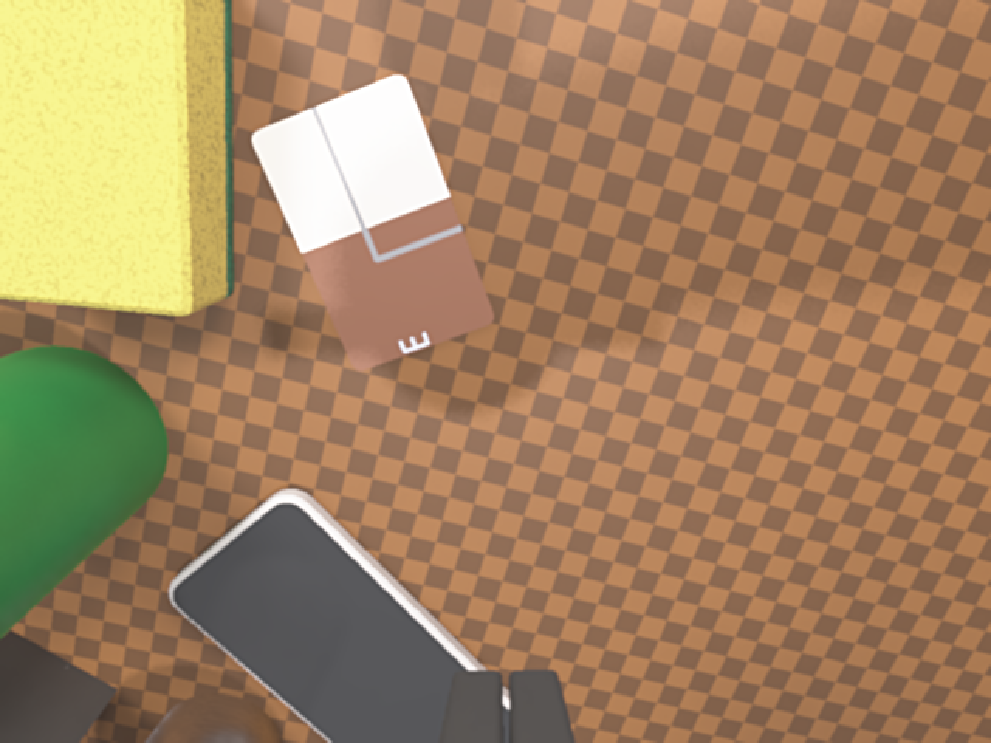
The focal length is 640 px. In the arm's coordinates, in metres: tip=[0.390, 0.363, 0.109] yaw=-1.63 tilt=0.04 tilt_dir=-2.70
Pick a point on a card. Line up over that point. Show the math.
Card: at (375, 223)
Going straight down, the gripper lands at: (494, 412)
Error right in the picture ≈ -0.039 m
Error up in the picture ≈ 0.069 m
Picture right, in the arm's axes = (cos(yaw), sin(yaw)) = (cos(-1.63), sin(-1.63)) = (-0.059, -0.998)
Picture up, in the arm's axes = (-sin(yaw), cos(yaw)) = (0.998, -0.059)
Move = error right × picture right + error up × picture up = -0.039 × (-0.059, -0.998) + 0.069 × (0.998, -0.059) = (0.071, 0.035) m
New position = tip + move = (0.390, 0.363) + (0.071, 0.035) = (0.461, 0.398) m
Distance to move = √(0.071² + 0.035²) = 0.079 m
Lined up before the move (within 0.02 m)? 0.079 ≥ 0.02, so no
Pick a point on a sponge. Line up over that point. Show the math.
Sponge: at (116, 154)
Going straight down, the gripper lands at: (494, 412)
Error right in the picture ≈ -0.103 m
Error up in the picture ≈ 0.090 m
Picture right, in the arm's axes = (cos(yaw), sin(yaw)) = (cos(-1.63), sin(-1.63)) = (-0.059, -0.998)
Picture up, in the arm's axes = (-sin(yaw), cos(yaw)) = (0.998, -0.059)
Move = error right × picture right + error up × picture up = -0.103 × (-0.059, -0.998) + 0.090 × (0.998, -0.059) = (0.096, 0.097) m
New position = tip + move = (0.390, 0.363) + (0.096, 0.097) = (0.486, 0.460) m
Distance to move = √(0.096² + 0.097²) = 0.136 m
Lined up before the move (within 0.02 m)? 0.136 ≥ 0.02, so no
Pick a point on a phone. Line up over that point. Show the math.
Phone: at (324, 626)
Going straight down, the gripper lands at: (494, 412)
Error right in the picture ≈ -0.068 m
Error up in the picture ≈ -0.084 m
Picture right, in the arm's axes = (cos(yaw), sin(yaw)) = (cos(-1.63), sin(-1.63)) = (-0.059, -0.998)
Picture up, in the arm's axes = (-sin(yaw), cos(yaw)) = (0.998, -0.059)
Move = error right × picture right + error up × picture up = -0.068 × (-0.059, -0.998) + (-0.084) × (0.998, -0.059) = (-0.080, 0.073) m
New position = tip + move = (0.390, 0.363) + (-0.080, 0.073) = (0.310, 0.436) m
Distance to move = √((-0.080)² + 0.073²) = 0.108 m
Lined up before the move (within 0.02 m)? 0.108 ≥ 0.02, so no
